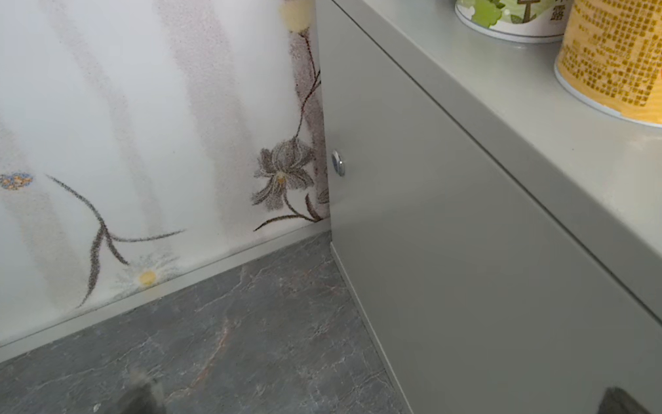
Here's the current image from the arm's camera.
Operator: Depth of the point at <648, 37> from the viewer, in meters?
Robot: approx. 0.149 meters
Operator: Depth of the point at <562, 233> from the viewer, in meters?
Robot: approx. 0.161 meters
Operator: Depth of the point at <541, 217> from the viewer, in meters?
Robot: approx. 0.169 meters
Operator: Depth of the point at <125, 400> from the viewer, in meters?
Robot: approx. 0.094 meters
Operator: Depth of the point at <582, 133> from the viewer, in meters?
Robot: approx. 0.165 meters
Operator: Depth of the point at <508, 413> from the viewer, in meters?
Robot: approx. 0.246 meters
